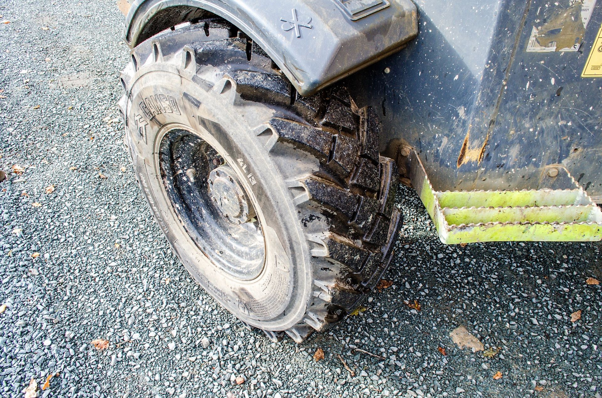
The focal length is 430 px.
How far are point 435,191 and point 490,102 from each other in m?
0.38

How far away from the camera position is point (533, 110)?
61.7 inches

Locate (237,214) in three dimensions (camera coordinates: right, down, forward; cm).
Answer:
(-30, 7, 207)

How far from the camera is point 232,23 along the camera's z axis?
1604 millimetres

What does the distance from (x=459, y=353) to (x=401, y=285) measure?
0.48 meters

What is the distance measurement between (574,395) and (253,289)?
62.7 inches

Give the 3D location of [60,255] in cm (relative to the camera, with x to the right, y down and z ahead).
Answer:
(-147, 35, 265)

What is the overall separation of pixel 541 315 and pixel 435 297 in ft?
1.87

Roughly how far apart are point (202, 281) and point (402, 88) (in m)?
1.45

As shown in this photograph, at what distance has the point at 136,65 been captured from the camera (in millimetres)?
2023

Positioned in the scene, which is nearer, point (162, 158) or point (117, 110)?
point (162, 158)

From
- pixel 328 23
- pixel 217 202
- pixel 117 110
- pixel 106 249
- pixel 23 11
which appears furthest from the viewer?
pixel 23 11

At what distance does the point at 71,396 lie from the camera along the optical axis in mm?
1978

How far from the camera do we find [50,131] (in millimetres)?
3676

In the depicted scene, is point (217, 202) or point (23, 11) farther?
point (23, 11)

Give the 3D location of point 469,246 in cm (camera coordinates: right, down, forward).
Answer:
(108, 31, 278)

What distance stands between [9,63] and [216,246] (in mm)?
3818

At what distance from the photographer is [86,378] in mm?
2051

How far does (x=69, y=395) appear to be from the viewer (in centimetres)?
198

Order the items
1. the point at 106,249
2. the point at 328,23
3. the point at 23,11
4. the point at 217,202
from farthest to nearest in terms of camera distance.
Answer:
the point at 23,11 → the point at 106,249 → the point at 217,202 → the point at 328,23

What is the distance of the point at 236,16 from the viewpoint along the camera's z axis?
5.14 feet

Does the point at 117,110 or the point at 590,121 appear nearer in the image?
the point at 590,121

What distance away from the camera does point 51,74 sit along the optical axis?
14.7 ft
